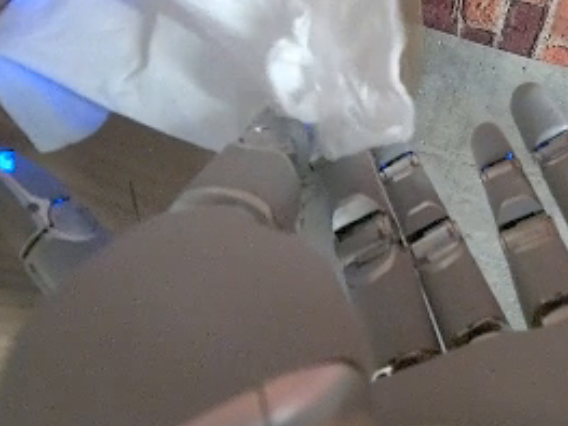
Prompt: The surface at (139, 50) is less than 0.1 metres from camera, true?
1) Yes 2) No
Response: 2) No

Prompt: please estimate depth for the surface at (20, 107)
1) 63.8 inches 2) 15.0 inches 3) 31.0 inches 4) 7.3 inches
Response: 4) 7.3 inches

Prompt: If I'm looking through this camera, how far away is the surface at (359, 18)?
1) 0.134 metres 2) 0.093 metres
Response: 1) 0.134 metres

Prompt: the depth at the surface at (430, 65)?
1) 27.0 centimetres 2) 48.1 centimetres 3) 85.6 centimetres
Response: 3) 85.6 centimetres

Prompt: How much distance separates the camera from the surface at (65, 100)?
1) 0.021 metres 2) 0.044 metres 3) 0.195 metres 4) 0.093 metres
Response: 3) 0.195 metres

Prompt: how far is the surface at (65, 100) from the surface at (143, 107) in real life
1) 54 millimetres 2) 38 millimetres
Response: 2) 38 millimetres

